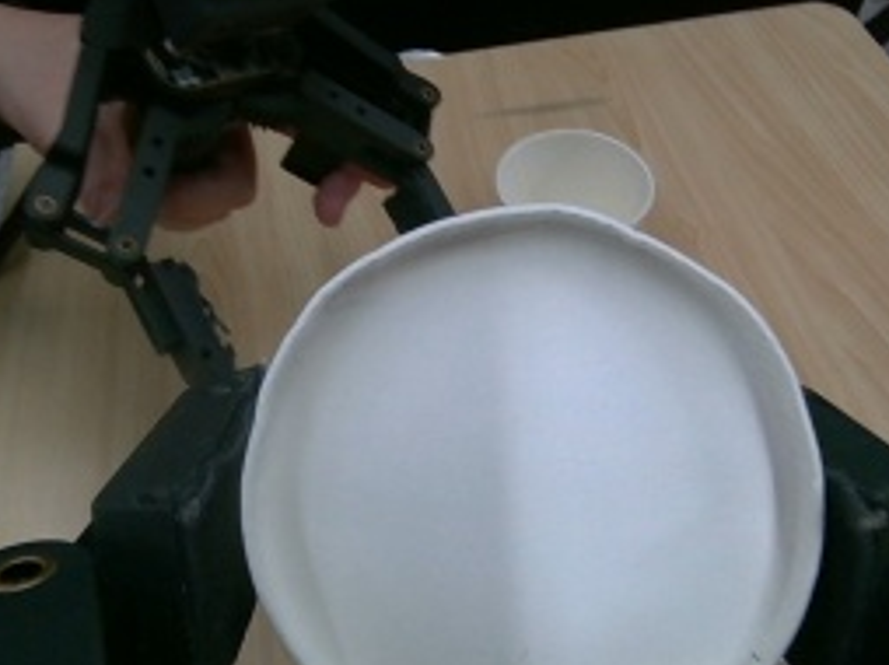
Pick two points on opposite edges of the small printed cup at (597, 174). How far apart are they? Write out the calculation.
Actual size ≈ 7.0 cm
Edge pixels: (503, 160), (651, 183)
Size in the image = √((651 - 503)² + (183 - 160)²) = 150 px
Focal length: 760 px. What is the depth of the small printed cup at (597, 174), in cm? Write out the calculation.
Distance = focal length × actual size / size in the image = 760 × 7.0 / 150 = 35.5 cm
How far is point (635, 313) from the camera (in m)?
0.08
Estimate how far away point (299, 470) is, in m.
0.08
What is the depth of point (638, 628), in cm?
7.5
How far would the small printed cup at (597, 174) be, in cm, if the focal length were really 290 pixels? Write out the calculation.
Distance = focal length × actual size / size in the image = 290 × 7.0 / 150 = 13.5 cm
